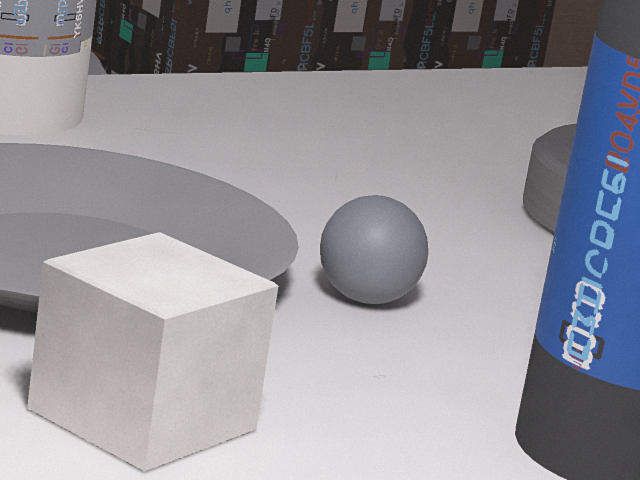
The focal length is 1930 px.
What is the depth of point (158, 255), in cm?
65.8
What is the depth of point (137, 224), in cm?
83.6
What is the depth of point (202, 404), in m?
0.639
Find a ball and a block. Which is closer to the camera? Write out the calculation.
Ball: pixel (374, 249), depth ≈ 77.5 cm
Block: pixel (150, 348), depth ≈ 61.4 cm
Comparison: 61.4 < 77.5
Closer: block
